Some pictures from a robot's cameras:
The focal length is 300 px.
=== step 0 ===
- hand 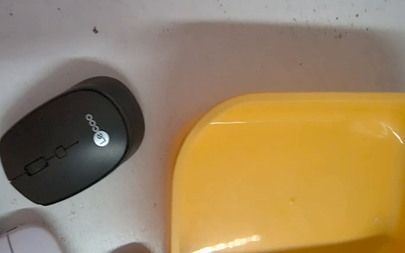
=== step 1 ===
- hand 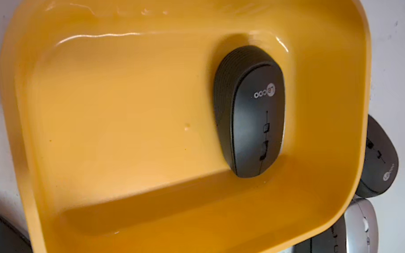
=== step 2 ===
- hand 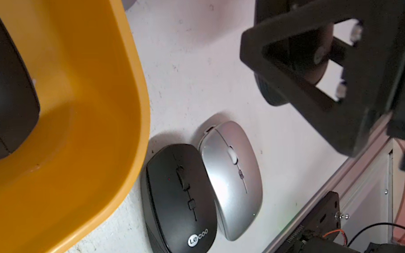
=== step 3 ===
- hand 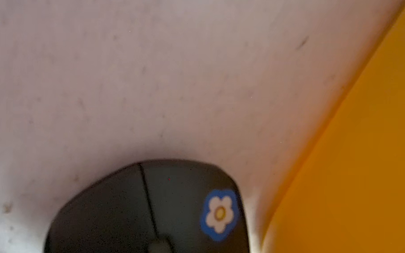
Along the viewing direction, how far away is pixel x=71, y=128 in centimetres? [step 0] 17.8 cm.
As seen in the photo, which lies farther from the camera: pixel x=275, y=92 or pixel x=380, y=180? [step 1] Pixel x=380, y=180.
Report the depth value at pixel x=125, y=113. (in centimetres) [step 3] 7.4 cm.
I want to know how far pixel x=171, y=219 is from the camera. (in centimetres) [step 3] 7.0 cm.
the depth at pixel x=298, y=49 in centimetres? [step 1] 27.9 cm.
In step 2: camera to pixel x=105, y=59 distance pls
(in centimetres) 14.4 cm.
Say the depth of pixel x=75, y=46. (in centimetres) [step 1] 18.6 cm.
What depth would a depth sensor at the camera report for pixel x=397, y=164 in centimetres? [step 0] 30.1 cm.
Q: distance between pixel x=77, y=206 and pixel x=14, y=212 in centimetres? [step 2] 3.6 cm.
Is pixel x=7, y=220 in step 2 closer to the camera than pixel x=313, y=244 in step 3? No.
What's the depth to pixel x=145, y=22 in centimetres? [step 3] 6.8 cm.
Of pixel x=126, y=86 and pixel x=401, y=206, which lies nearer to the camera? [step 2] Pixel x=126, y=86.
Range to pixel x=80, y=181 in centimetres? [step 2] 14.5 cm.
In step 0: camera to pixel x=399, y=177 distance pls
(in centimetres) 30.2 cm.
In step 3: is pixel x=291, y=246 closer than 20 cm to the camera Yes.
